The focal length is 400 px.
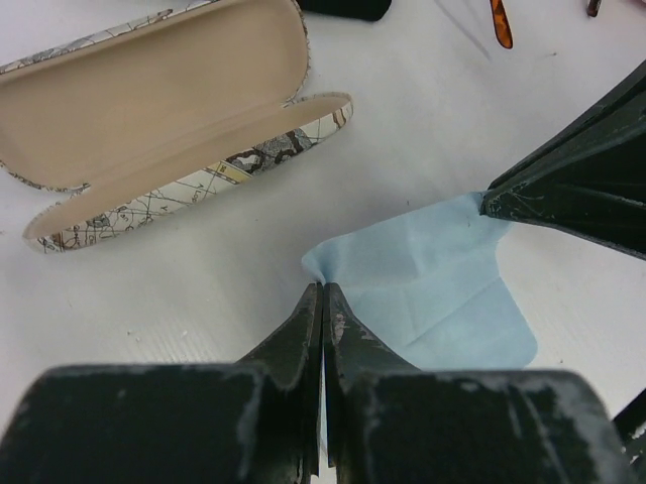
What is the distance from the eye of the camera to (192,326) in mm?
201

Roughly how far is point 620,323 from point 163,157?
285 mm

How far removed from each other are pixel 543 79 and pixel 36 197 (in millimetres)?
317

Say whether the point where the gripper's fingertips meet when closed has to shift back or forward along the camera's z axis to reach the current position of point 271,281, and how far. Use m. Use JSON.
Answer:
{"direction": "forward", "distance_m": 0.062}

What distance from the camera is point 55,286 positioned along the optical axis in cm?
19.4

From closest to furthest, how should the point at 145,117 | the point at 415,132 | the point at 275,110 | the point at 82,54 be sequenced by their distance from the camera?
the point at 82,54, the point at 145,117, the point at 275,110, the point at 415,132

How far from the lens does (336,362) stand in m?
0.076

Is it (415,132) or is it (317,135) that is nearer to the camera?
(317,135)

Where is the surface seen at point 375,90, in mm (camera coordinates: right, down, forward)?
(29, -94, 244)

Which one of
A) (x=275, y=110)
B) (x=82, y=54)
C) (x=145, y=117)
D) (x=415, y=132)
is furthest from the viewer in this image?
(x=415, y=132)

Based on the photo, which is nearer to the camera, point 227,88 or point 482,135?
point 227,88

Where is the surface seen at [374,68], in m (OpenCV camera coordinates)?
(0.029, -0.109, 0.247)

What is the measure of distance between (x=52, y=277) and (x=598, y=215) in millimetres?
246

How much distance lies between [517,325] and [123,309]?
216 mm

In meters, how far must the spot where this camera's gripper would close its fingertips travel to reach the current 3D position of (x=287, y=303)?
0.066

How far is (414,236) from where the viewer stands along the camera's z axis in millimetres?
190

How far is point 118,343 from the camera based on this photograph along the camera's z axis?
19.4 cm

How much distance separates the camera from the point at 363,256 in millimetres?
178

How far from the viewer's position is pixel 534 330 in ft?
0.757

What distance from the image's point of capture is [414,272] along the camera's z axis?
0.199 m

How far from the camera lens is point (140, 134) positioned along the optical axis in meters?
0.206

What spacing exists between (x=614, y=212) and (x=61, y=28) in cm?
28.8

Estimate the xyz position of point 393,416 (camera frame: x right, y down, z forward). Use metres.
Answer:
(0.005, 0.014, 0.031)

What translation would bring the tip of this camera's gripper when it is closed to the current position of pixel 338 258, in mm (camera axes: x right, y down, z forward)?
(6, -12, 13)

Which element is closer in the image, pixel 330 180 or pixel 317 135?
pixel 317 135

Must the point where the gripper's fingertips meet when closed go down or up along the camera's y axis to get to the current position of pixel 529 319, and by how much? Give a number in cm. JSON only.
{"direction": "down", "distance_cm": 2.7}

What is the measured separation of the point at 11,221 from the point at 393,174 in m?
0.204
